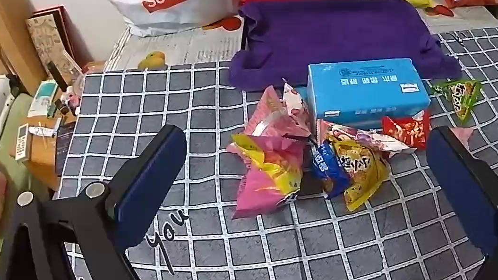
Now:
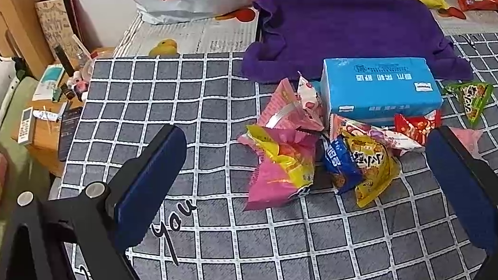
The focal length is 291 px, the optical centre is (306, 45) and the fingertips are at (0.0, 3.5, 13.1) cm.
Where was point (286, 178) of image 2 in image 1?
[273, 185]
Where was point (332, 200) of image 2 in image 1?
[322, 205]
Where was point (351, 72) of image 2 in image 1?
[336, 77]
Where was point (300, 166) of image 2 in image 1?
[286, 173]
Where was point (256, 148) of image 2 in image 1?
[243, 156]
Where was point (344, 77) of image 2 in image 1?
[329, 82]
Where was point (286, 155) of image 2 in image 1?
[272, 162]
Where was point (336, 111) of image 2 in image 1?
[322, 116]
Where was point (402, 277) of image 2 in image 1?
[396, 279]
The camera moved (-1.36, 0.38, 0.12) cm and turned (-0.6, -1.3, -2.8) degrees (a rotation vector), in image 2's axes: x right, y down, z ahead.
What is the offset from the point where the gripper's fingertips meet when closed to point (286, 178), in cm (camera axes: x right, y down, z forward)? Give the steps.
In image 1: (273, 185)
Lens distortion: too large to triangulate
Estimated depth: about 26.0 cm
Right of the camera: about -1.9 cm
Down from the camera: about 12.9 cm
From the fingertips = (right, down, depth) - fingertips = (-1.9, 12.9, 26.0) - (0.0, 3.5, 13.1) = (-1.9, 9.4, 12.9) cm
Between the fingers? no
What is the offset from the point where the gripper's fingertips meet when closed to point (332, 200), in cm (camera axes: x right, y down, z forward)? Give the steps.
In image 1: (322, 205)
Lens distortion: too large to triangulate
Estimated depth: about 29.6 cm
Right of the camera: about 3.0 cm
Down from the camera: about 17.7 cm
From the fingertips = (right, down, depth) - fingertips = (3.0, 17.7, 29.6) - (0.0, 3.5, 13.1) = (3.0, 14.2, 16.5) cm
Between the fingers? no
